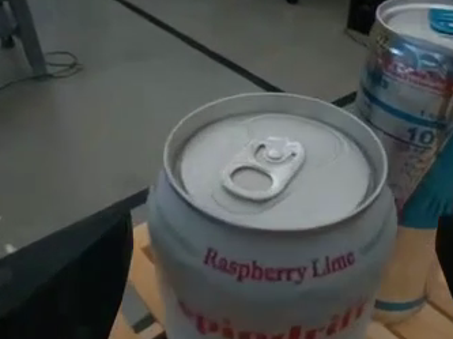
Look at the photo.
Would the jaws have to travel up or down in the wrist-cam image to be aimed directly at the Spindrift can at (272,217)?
up
